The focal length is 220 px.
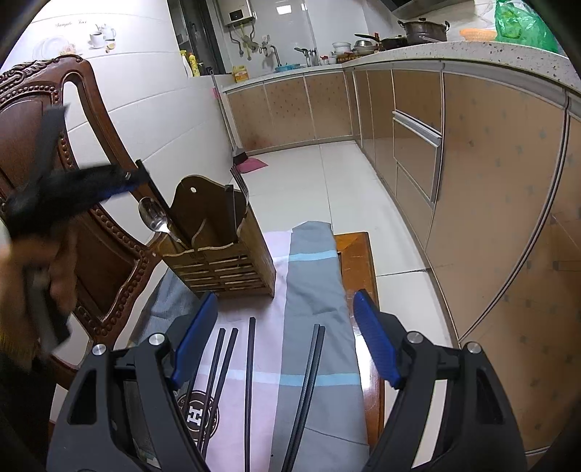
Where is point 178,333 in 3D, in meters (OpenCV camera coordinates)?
(-0.045, 0.040, 0.077)

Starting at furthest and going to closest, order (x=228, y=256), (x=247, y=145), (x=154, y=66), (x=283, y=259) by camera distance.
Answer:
(x=247, y=145) → (x=154, y=66) → (x=283, y=259) → (x=228, y=256)

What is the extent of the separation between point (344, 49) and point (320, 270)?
2.053 metres

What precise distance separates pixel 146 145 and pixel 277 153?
1.447 m

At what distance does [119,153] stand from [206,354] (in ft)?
1.311

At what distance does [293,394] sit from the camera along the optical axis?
0.218 meters

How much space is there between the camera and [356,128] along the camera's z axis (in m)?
1.751

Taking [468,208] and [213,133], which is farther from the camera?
[213,133]

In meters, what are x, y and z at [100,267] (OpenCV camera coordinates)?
(-0.307, 0.052, 0.270)

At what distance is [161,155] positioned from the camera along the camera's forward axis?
0.978m

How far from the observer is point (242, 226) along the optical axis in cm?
27.1

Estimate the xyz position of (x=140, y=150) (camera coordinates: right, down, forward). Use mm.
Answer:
(-684, -395, 824)

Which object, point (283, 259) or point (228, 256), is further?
point (283, 259)

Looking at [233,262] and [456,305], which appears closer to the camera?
[233,262]

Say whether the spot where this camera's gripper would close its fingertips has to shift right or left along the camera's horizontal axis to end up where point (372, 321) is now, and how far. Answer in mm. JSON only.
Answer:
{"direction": "right", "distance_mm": 37}

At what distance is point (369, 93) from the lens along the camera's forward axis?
1085mm

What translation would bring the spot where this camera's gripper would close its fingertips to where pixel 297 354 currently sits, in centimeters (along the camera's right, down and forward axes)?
(1.2, 11.7, 13.0)

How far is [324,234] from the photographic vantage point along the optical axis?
0.410 meters

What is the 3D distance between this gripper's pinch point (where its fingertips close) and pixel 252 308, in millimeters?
228

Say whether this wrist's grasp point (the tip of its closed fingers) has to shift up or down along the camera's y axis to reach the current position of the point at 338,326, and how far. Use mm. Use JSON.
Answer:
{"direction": "down", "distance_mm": 84}

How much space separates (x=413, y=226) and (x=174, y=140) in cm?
131.5

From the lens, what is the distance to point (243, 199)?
0.289 metres

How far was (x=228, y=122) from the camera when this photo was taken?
68.86 inches

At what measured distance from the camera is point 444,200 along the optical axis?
56.2 cm

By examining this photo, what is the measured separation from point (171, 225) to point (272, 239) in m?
0.201

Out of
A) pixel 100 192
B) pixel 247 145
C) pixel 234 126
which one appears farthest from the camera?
pixel 247 145

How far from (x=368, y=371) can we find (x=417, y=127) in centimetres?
74.7
